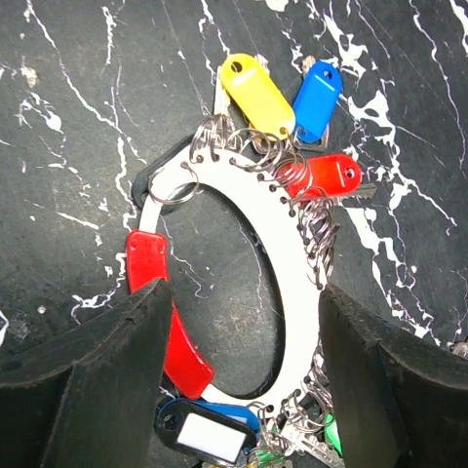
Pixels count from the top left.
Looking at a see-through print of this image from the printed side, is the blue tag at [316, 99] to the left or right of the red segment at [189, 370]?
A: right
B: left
A

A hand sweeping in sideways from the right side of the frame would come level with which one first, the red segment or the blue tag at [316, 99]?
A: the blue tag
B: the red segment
A

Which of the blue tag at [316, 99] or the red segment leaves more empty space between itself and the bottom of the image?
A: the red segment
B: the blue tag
B

